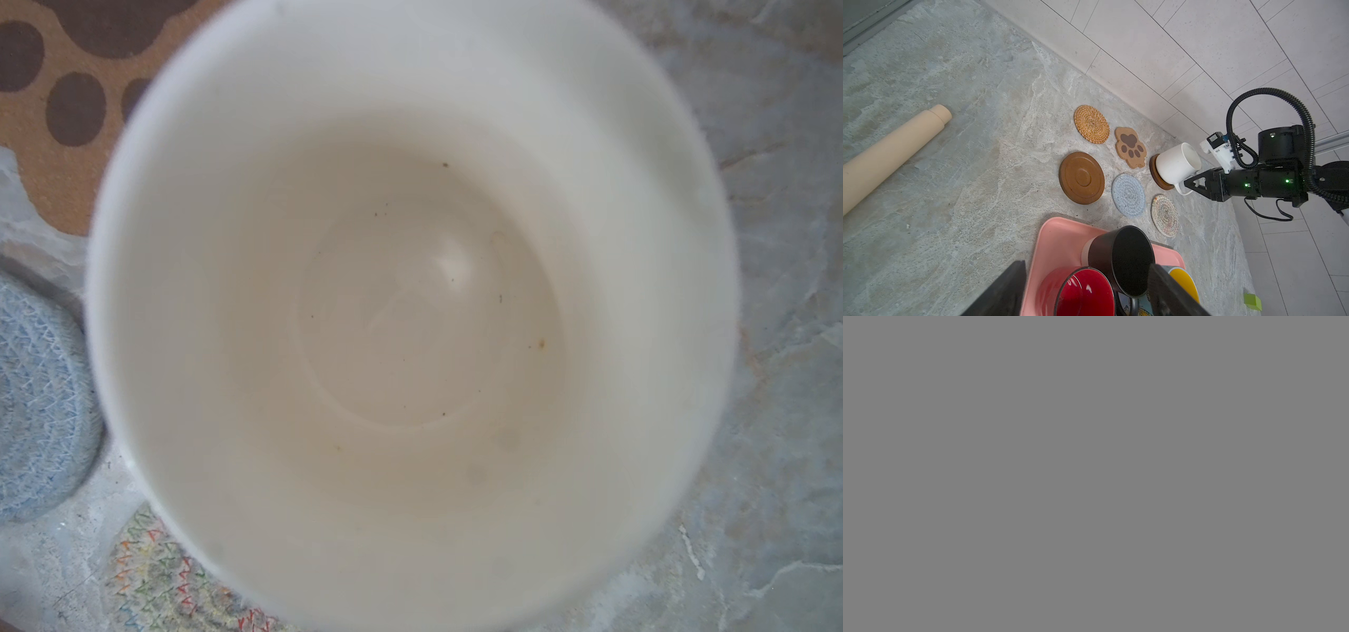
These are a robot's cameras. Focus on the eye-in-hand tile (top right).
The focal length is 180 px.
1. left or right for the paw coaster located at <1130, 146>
right
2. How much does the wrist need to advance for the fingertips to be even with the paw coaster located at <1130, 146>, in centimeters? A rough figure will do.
42
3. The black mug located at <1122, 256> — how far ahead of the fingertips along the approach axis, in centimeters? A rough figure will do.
15
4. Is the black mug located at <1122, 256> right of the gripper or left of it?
right
